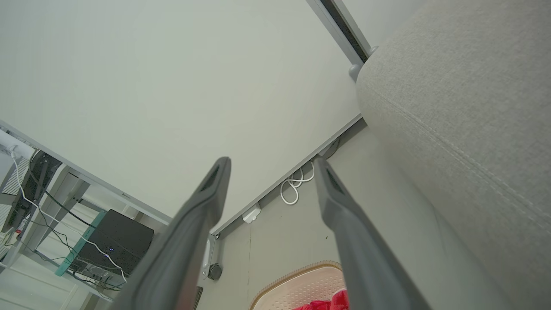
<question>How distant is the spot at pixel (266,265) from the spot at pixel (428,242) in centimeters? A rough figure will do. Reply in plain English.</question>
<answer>Looks like 52 centimeters.</answer>
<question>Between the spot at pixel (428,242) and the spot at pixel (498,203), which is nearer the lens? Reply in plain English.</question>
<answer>The spot at pixel (498,203) sits closer.</answer>
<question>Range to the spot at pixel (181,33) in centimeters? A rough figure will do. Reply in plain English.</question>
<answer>58 centimeters from the camera.</answer>
